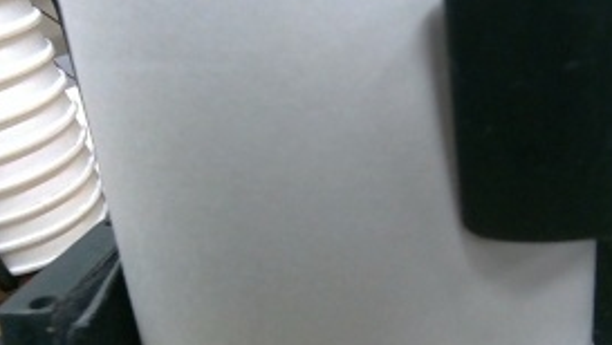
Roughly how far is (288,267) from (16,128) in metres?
0.190

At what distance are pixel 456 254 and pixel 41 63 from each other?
0.211 metres

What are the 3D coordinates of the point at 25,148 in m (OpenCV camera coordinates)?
(-0.115, -0.009, 0.206)

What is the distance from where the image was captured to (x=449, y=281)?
0.056m

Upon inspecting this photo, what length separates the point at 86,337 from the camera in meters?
0.066

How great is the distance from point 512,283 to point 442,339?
1.1 cm

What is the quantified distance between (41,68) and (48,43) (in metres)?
0.016

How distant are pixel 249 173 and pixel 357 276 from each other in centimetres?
1.7

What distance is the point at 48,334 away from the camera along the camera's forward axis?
0.201 ft

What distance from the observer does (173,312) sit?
0.063m

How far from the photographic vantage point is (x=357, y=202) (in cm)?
5.1

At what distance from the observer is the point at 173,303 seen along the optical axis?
0.063 m

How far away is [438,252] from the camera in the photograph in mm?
54

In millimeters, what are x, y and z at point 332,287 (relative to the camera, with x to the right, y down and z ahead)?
(3, 13, 55)

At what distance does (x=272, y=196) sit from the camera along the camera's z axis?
2.03 inches

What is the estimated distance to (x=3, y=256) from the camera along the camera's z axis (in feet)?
0.706

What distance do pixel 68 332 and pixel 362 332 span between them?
0.039 metres

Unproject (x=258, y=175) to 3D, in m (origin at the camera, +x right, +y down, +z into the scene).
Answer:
(-0.005, 0.000, 0.051)
